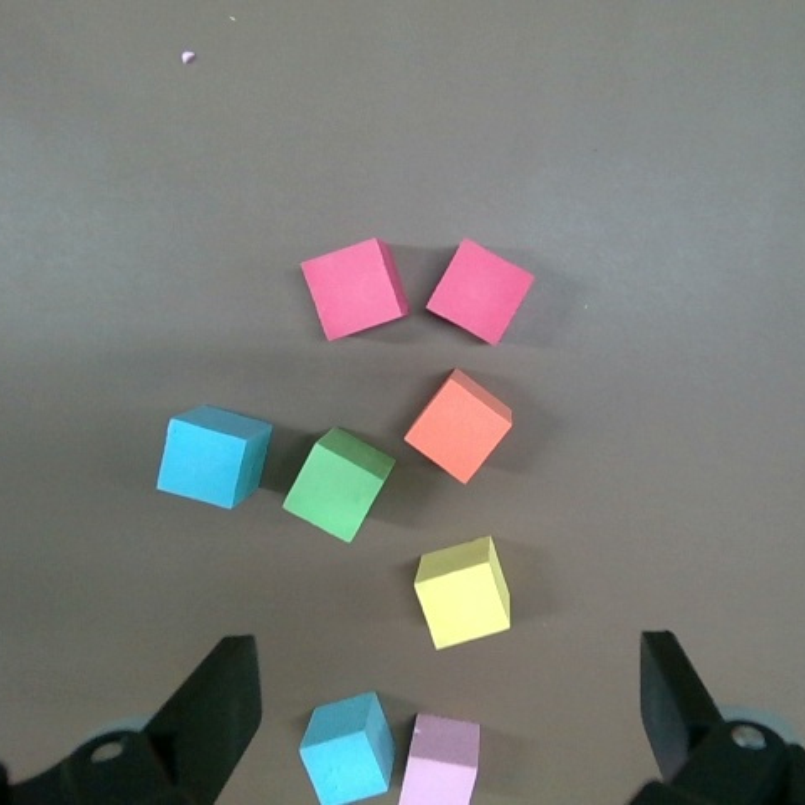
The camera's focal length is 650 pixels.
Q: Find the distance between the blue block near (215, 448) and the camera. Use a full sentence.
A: The blue block near (215, 448) lies at roughly 495 mm from the camera.
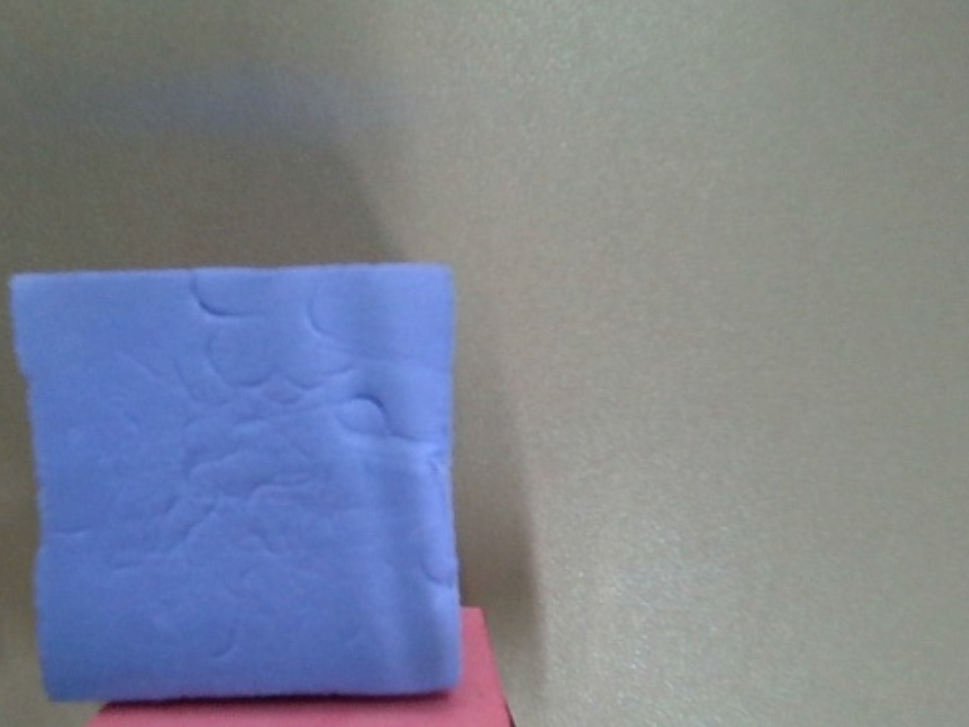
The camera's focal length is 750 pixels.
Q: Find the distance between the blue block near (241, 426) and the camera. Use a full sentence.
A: The blue block near (241, 426) lies at roughly 101 mm from the camera.
